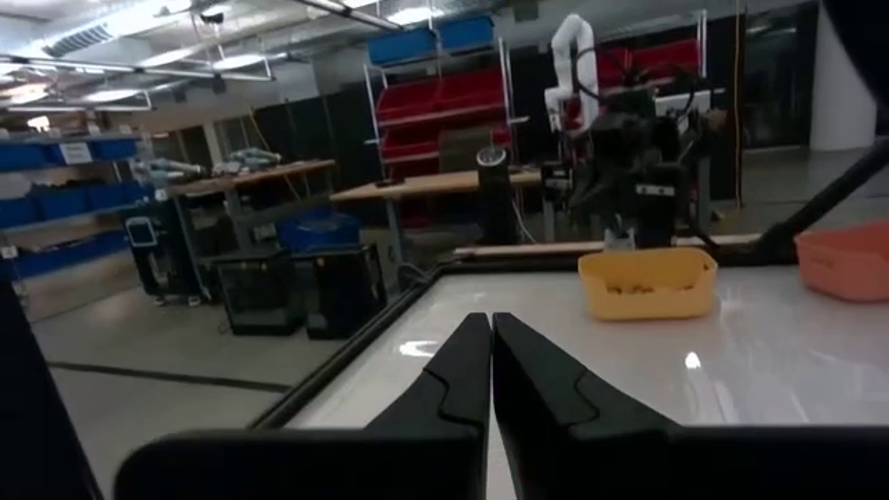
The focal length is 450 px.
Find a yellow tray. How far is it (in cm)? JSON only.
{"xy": [674, 271], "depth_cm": 58.3}
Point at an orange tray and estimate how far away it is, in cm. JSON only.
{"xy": [843, 254], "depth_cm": 49.1}
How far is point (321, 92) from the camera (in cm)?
459.5
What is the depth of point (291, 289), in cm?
293.7
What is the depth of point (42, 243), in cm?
403.2
